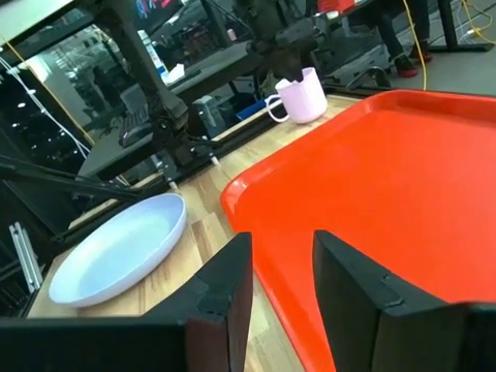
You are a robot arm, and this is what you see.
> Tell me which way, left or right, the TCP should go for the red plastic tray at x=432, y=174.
That's right.
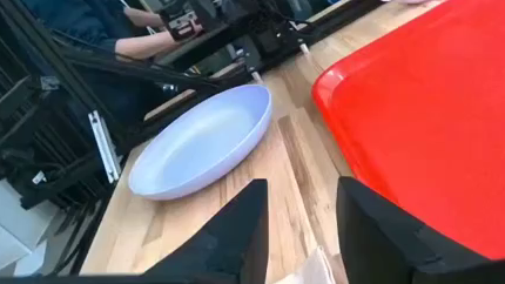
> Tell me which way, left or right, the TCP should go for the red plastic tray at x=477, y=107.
That's right.
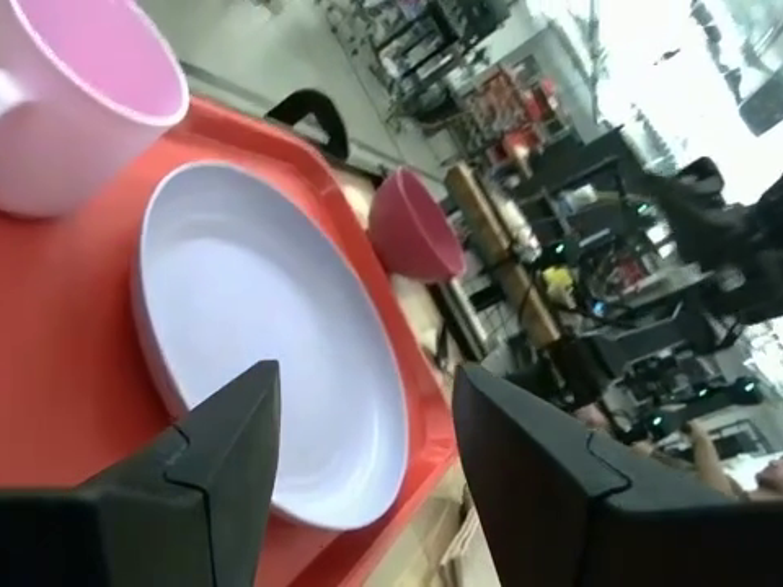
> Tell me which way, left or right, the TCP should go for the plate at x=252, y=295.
That's left.
